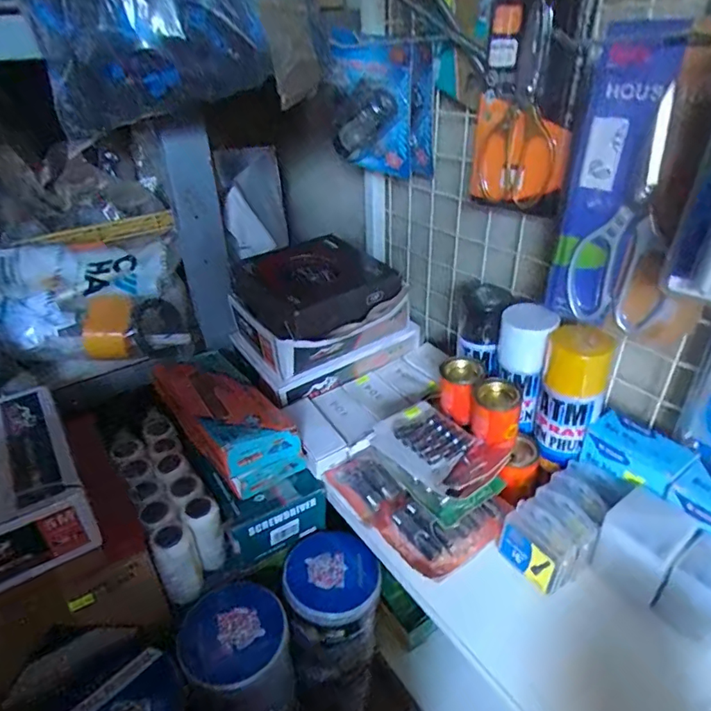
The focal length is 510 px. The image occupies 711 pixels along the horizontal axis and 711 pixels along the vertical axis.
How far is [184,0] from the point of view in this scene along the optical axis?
19.22 inches

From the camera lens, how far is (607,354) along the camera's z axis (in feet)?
1.706

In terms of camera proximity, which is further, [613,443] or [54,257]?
[54,257]

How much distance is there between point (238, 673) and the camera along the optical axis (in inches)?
20.10

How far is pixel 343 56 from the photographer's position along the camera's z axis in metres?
0.621

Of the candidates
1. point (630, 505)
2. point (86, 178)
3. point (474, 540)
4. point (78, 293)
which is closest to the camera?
point (630, 505)

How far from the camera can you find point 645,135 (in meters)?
0.437

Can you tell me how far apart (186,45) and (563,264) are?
0.456 m

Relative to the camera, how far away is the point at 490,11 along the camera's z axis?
0.554 metres

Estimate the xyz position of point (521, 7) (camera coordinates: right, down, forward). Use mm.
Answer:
(172, -361, 533)

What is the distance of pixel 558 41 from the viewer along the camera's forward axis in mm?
517

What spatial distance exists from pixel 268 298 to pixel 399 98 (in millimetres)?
323

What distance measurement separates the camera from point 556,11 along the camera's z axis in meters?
0.510

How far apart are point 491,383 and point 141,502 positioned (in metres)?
0.433

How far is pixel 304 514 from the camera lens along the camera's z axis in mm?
624

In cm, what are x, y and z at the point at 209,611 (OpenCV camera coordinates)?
(-16.4, 28.9, 56.6)

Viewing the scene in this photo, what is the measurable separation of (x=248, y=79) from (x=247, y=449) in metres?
0.469

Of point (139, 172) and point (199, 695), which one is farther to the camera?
point (139, 172)

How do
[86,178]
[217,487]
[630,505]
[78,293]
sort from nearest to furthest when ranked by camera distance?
[630,505], [217,487], [78,293], [86,178]

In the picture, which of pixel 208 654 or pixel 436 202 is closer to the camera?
pixel 208 654

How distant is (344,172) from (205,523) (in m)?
0.692

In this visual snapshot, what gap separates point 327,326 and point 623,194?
0.372 meters

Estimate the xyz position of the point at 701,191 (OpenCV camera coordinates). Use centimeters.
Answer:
(24.4, -11.5, 36.1)
